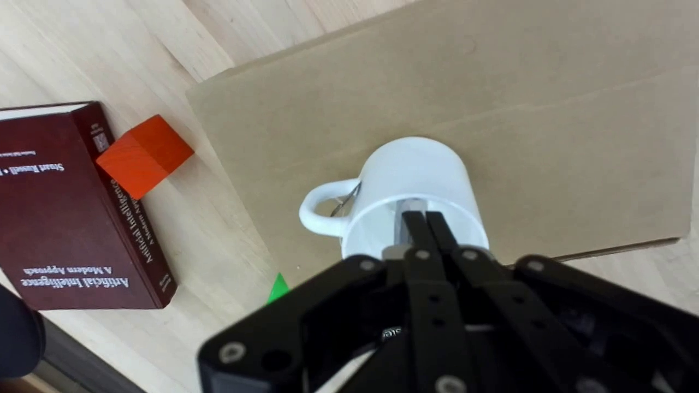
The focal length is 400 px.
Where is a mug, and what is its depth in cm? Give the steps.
Pixel: (413, 171)
Edge pixels: (300, 206), (472, 190)
Size in the image = sqrt((472 - 300)^2 + (206 - 190)^2) = 173 px
Physical size ≈ 10.3 cm
Distance from the camera = focal length * physical size / size in the image = 400 * 10.3 / 173 = 23.8 cm
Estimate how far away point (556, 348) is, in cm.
8.0
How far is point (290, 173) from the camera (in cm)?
30.6
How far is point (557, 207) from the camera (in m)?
0.292
